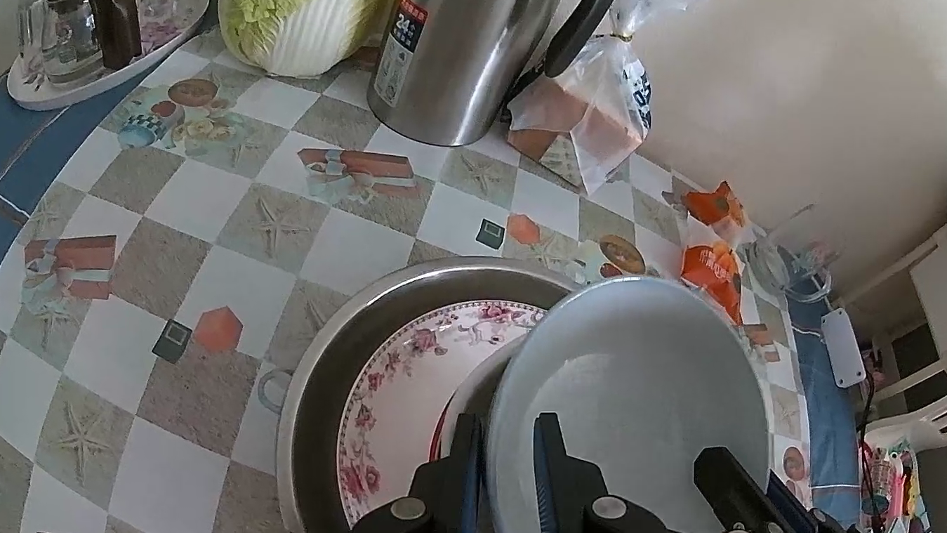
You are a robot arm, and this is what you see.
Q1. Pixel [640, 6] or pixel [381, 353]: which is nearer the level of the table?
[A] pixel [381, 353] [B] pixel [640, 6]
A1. [A] pixel [381, 353]

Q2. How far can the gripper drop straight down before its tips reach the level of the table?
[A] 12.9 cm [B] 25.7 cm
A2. [A] 12.9 cm

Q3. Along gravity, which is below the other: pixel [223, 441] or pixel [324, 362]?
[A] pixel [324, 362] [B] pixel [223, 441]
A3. [B] pixel [223, 441]

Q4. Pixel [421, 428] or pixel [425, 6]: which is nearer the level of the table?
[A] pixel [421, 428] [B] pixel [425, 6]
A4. [A] pixel [421, 428]

